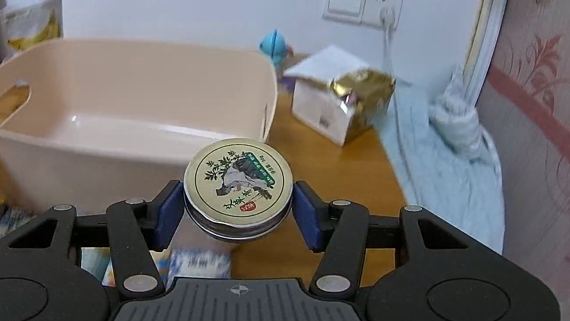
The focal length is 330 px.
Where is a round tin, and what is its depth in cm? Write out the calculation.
Position in the image: (238, 185)
Edges: (184, 190), (291, 190)
Size in the image = 291 - 184 = 107 px
True size ≈ 4.3 cm
Distance from the camera = focal length × true size / size in the image = 330 × 4.3 / 107 = 13.3 cm
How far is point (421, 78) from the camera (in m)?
0.70
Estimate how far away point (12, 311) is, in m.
0.04
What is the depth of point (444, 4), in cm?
60.9
